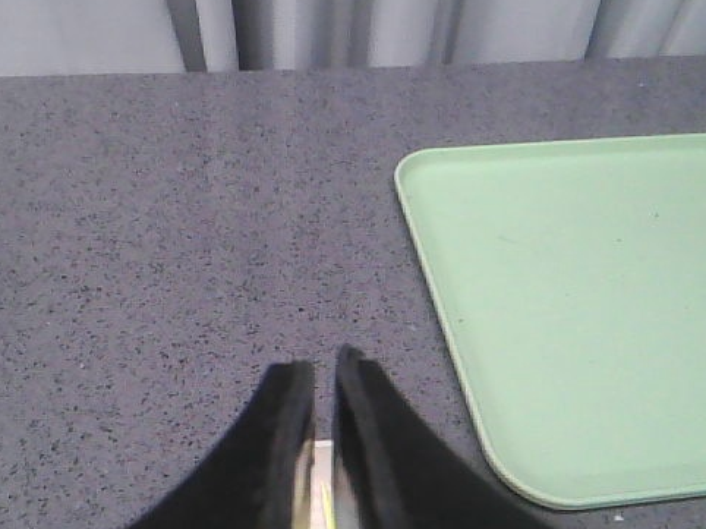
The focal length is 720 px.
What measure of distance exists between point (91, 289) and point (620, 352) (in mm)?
296

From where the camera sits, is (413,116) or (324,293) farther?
(413,116)

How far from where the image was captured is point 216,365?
0.377m

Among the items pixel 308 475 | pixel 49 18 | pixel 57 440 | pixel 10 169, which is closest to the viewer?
pixel 308 475

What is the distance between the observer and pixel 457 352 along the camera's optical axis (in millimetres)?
376

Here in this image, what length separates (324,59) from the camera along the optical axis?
2.046 feet

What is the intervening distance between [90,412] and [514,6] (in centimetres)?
46.5

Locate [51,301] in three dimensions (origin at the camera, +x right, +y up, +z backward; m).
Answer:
(-0.170, -0.021, -0.401)

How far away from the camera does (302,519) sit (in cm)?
9.5

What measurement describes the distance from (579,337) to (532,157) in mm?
162

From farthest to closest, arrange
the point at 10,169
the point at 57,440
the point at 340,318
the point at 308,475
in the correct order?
the point at 10,169
the point at 340,318
the point at 57,440
the point at 308,475

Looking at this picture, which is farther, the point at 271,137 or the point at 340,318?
the point at 271,137

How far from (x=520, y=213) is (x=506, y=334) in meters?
0.106

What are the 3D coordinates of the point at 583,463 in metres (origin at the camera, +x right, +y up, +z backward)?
(0.108, -0.093, -0.348)

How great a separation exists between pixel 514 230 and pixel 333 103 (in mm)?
189

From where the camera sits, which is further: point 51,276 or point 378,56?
point 378,56

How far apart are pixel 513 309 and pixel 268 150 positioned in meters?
0.213

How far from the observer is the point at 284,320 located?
40.2 cm

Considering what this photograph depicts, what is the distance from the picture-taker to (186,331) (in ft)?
1.285

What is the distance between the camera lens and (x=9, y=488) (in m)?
0.322

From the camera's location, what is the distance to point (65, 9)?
0.538 metres

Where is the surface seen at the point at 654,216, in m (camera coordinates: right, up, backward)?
(0.194, 0.032, -0.477)

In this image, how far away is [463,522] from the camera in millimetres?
72
